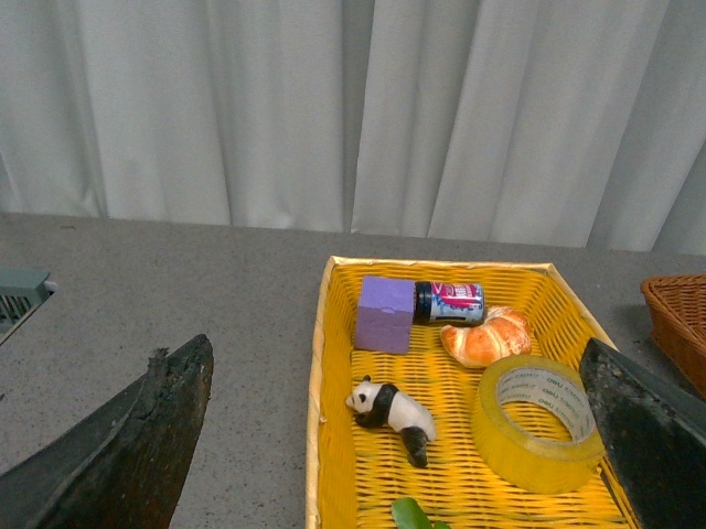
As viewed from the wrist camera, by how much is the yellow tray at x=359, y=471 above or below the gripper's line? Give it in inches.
Nudge it 10.2 inches down.
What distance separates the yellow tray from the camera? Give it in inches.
Maybe 14.3 inches.
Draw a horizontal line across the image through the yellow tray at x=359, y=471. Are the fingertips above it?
Yes.
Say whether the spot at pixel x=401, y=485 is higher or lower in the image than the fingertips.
In the image, the spot at pixel x=401, y=485 appears lower than the fingertips.
